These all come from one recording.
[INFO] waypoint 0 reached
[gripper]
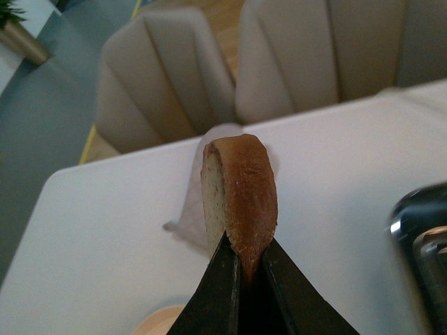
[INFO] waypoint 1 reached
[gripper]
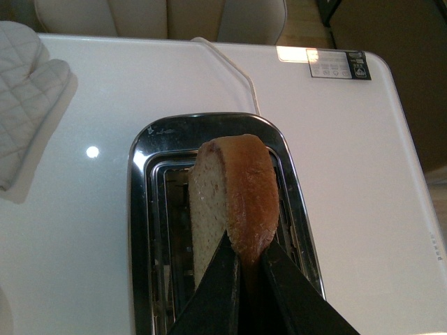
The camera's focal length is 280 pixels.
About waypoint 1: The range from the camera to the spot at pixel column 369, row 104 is 55.3 centimeters.
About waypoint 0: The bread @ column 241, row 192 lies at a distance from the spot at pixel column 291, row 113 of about 65.1 centimeters.
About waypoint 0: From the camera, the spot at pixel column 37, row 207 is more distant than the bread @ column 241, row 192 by 66.8 centimeters.
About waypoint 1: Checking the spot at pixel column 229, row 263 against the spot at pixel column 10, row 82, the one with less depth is the spot at pixel column 229, row 263.
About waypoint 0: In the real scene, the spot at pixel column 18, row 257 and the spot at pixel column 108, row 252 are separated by 28.6 centimeters, point to point.
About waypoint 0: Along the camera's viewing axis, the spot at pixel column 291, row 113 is 69.7 centimeters out.
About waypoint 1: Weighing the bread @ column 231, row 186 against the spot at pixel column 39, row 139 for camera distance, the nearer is the bread @ column 231, row 186.
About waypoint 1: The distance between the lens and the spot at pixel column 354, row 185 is 48.8 centimeters.
